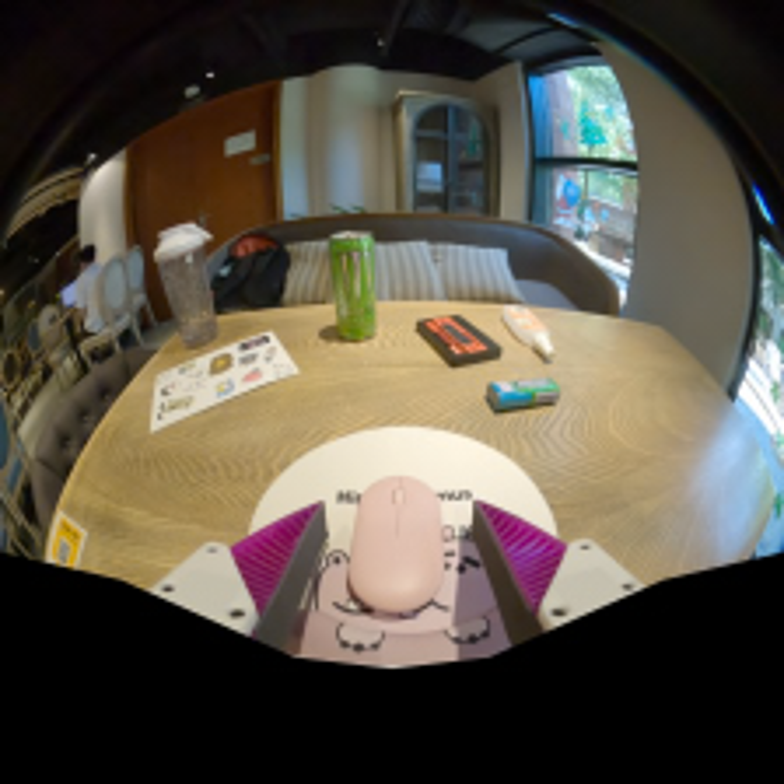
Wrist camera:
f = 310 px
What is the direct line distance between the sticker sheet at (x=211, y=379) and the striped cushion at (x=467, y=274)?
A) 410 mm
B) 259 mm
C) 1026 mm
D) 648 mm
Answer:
C
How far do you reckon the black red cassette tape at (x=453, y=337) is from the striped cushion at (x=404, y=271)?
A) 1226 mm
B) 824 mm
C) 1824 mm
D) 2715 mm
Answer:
B
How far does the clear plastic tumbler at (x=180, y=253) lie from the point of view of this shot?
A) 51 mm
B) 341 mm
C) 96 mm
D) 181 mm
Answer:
B
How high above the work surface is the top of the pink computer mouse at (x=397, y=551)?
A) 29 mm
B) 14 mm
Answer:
A
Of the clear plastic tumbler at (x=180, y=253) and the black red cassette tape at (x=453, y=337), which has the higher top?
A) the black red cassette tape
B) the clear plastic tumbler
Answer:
B
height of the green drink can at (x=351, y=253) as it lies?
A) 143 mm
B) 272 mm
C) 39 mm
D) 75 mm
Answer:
A
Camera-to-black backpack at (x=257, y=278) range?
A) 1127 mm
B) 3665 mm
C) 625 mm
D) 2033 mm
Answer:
A
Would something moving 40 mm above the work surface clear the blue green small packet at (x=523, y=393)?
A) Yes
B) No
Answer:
A
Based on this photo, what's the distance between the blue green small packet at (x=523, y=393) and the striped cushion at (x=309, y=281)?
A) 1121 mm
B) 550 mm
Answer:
A
